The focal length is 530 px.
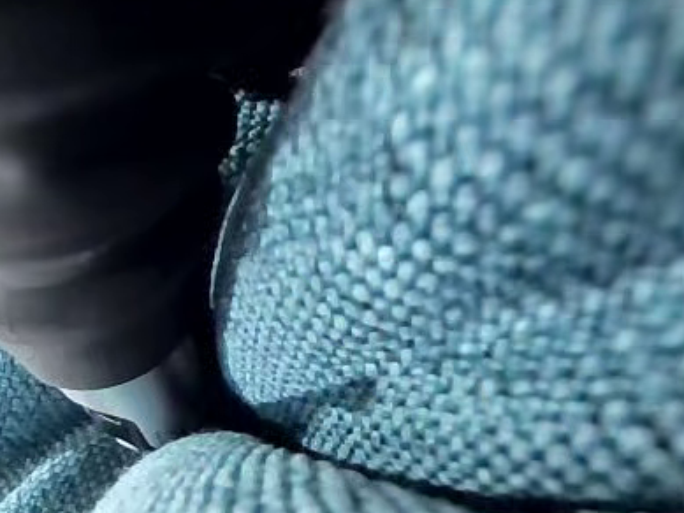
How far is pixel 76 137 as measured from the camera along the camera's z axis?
0.168 feet

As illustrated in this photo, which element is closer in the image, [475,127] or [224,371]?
[475,127]

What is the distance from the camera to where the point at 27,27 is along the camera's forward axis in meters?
0.04

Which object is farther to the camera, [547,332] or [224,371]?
[224,371]

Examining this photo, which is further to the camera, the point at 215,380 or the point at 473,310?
the point at 215,380

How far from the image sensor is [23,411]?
8.4cm

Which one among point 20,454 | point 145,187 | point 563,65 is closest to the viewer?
point 563,65

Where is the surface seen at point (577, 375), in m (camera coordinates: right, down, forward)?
(0.021, 0.011, 0.049)

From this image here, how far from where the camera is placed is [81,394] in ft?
0.24

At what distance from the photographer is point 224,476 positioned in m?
0.06

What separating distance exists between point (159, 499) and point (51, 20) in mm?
53

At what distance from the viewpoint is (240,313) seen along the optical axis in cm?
6.5

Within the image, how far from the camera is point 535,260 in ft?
0.14

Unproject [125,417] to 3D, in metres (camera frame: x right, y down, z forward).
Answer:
(-0.033, 0.025, 0.076)

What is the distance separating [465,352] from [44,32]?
0.05 metres

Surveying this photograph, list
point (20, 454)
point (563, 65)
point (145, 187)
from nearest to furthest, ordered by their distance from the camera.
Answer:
1. point (563, 65)
2. point (145, 187)
3. point (20, 454)

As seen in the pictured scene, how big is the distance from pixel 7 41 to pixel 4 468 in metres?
0.08

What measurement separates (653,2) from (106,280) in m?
0.06

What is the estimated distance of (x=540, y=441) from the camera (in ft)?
0.17

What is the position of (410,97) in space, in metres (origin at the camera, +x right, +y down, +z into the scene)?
(0.005, -0.011, 0.042)

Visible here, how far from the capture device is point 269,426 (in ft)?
0.24

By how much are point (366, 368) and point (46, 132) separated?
4.2 cm
